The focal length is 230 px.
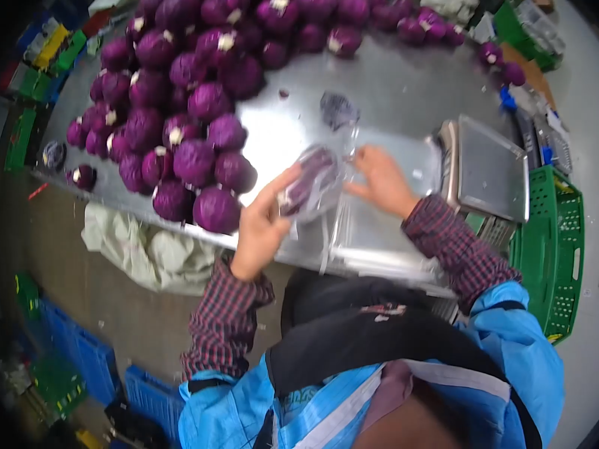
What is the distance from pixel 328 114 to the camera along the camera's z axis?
0.54 meters

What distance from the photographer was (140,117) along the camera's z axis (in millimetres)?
429

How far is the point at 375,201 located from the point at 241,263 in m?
0.23

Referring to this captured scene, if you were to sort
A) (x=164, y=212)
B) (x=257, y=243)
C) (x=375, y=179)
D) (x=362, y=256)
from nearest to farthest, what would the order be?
(x=257, y=243) < (x=375, y=179) < (x=164, y=212) < (x=362, y=256)

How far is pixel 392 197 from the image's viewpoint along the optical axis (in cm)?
34.6

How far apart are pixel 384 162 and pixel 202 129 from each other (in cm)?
47.4

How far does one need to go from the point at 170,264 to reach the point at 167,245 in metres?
0.09

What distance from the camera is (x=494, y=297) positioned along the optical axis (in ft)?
0.72

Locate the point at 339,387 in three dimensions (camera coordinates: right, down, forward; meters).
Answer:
(0.030, 0.128, 0.145)

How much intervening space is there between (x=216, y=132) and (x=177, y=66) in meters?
0.21

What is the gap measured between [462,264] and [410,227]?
0.10m

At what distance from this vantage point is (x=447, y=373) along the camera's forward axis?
117 millimetres

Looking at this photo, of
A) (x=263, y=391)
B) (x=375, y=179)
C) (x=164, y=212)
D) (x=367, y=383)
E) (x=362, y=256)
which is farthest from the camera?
(x=362, y=256)

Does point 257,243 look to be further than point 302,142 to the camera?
No

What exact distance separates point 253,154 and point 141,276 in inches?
30.19

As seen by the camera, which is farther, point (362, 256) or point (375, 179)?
point (362, 256)

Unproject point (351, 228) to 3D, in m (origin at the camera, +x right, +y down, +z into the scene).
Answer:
(0.126, 0.009, 0.553)

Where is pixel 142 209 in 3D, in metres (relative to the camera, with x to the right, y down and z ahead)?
(-0.441, -0.045, 0.538)

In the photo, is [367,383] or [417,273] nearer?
[367,383]

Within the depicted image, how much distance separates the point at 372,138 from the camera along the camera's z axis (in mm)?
561

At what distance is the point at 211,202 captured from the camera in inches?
18.40

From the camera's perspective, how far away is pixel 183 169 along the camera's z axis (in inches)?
18.51

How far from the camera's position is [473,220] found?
49.1cm
